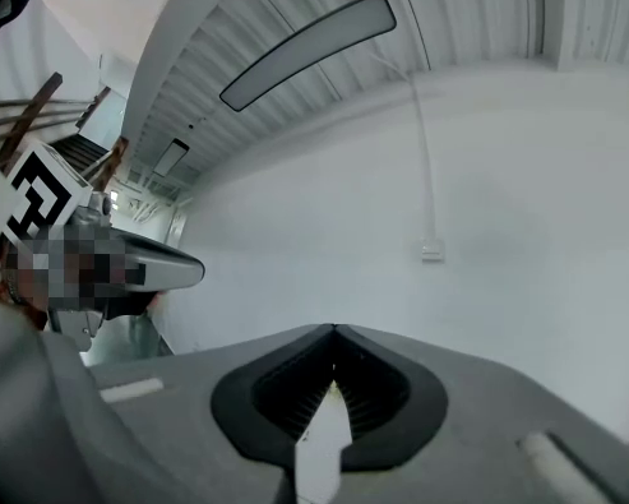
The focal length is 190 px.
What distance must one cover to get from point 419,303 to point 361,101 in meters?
1.319

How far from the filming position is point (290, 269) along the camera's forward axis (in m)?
1.083

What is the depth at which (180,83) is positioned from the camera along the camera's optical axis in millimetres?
1154

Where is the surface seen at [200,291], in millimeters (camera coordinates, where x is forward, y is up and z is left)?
(1716, -390, 1083)

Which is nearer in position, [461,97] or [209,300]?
[461,97]

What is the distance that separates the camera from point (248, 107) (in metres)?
1.428

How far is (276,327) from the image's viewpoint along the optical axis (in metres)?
1.050

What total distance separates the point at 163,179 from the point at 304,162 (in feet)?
10.276

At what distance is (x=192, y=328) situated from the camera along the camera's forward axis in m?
1.701

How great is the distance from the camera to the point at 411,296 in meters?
0.675

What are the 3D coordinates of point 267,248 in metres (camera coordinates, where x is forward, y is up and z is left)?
(1.247, 0.023, 0.309)

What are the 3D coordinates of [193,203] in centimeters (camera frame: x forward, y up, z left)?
(254.6, 67.3, 179.4)

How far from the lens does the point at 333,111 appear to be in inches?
47.82

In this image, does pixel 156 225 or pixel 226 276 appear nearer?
pixel 226 276

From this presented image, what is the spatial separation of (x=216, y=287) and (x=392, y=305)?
1.408 meters

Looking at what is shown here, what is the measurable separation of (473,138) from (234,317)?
1761mm

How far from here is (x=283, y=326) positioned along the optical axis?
1019 millimetres

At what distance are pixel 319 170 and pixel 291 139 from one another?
55.9 centimetres

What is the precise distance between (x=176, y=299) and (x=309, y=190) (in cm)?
215.9

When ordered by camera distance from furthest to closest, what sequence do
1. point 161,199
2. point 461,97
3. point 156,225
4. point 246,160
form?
point 156,225, point 161,199, point 246,160, point 461,97

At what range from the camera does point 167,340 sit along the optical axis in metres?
2.091

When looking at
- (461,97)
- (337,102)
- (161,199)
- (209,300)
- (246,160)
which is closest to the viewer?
(461,97)

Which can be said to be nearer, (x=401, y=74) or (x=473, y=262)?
(x=473, y=262)
